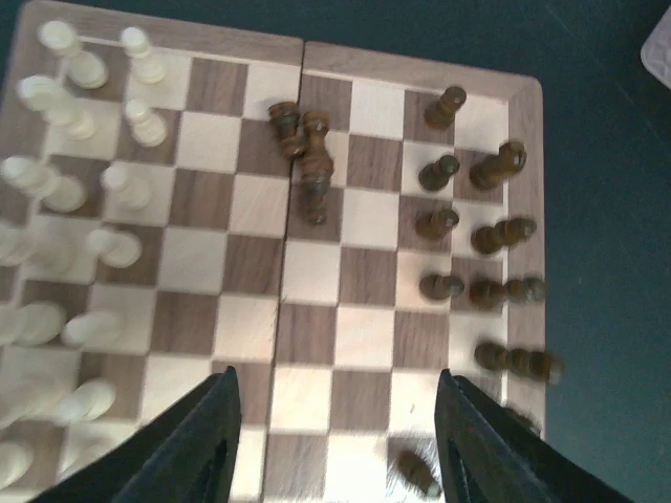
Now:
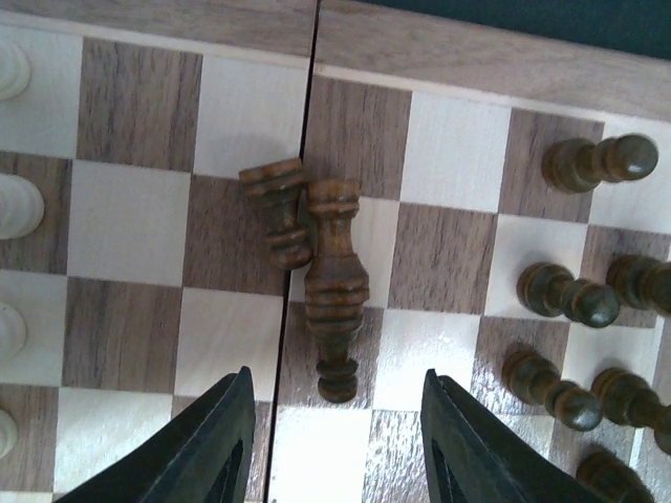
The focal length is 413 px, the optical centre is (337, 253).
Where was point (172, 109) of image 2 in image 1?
[233, 88]
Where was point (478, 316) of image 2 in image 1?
[398, 195]
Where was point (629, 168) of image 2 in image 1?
[455, 101]
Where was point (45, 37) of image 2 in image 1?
[175, 57]
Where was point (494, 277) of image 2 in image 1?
[404, 173]
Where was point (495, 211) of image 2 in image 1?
[401, 139]
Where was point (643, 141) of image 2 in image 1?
[457, 88]
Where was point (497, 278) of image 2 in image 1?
[406, 174]
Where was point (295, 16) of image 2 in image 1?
[293, 48]
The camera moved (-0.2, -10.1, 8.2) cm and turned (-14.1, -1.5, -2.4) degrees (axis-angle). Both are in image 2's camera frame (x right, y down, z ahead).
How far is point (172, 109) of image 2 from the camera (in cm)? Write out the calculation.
Match in image 1: (233, 88)
Lens distortion: small
With the camera's turn undone = (233, 88) rotated by (14.1, 1.5, 2.4) degrees = (240, -49)
Parallax in y = -49 - 109 = -158 px
Pixels from centre = -49 - 253 = -302 px
Depth = (focal length * move down - pixels from centre * move ahead) / parallax = (413 * (-10.1) - (-302) * 8.2) / (-158) = (-4171.3 - (-2476.4)) / (-158) = -1694.9 / (-158) = 10.7 cm
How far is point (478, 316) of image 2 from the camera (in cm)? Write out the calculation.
Match in image 1: (398, 195)
Lens distortion: small
With the camera's turn undone = (398, 195) rotated by (14.1, 1.5, 2.4) degrees = (418, 88)
Parallax in y = 88 - 316 = -228 px
Pixels from centre = 88 - 253 = -165 px
Depth = (focal length * move down - pixels from centre * move ahead) / parallax = (413 * (-10.1) - (-165) * 8.2) / (-228) = (-4171.3 - (-1353)) / (-228) = -2818.3 / (-228) = 12.4 cm
